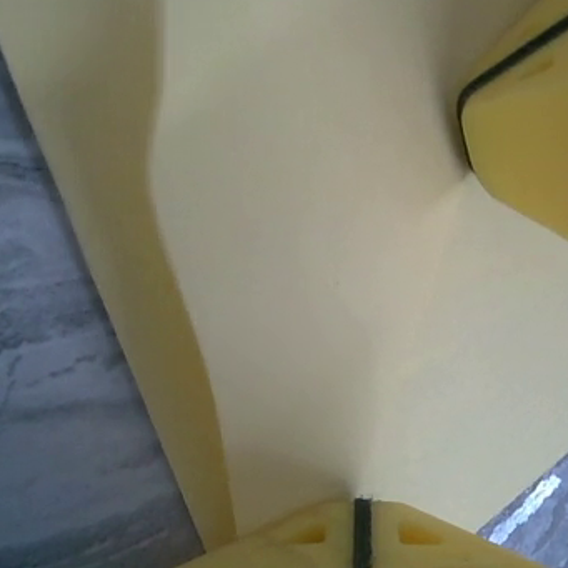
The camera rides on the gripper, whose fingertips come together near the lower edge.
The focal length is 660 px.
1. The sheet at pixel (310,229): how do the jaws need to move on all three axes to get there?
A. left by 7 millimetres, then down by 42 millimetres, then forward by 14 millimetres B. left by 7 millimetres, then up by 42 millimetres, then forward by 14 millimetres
B
